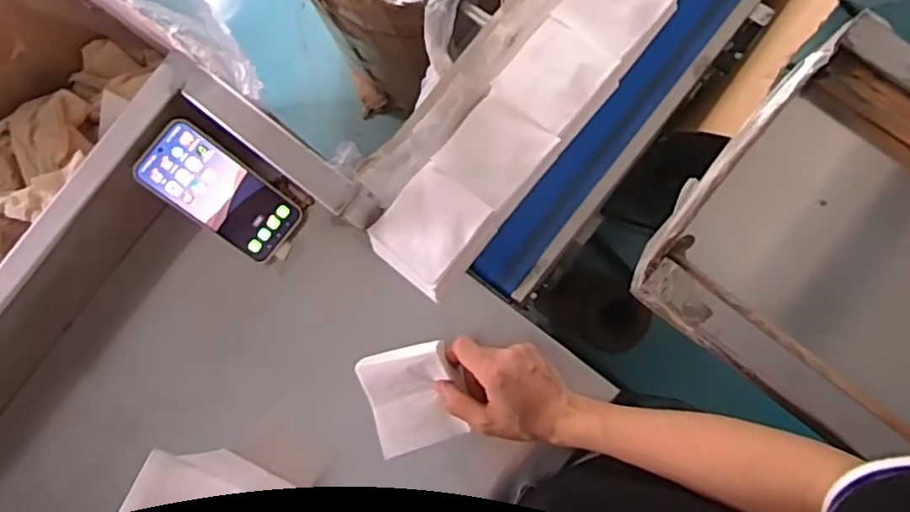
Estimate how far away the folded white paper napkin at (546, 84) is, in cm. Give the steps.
Edges: (581, 36), (520, 112)
Actual span across the view ≈ 9.7 cm
Span in the image = √((581 − 520)² + (112 − 36)²) = 97 px
Focal length ≈ 610 px
Distance = focal length × actual span / span in the image = 610 × 9.7 / 97 = 61.0 cm
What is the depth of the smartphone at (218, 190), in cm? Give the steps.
Edges: (153, 142), (287, 240)
Actual span across the view ≈ 16.8 cm
Span in the image = √((287 − 153)² + (240 − 142)²) = 166 px
Distance = focal length × actual span / span in the image = 610 × 16.8 / 166 = 61.7 cm
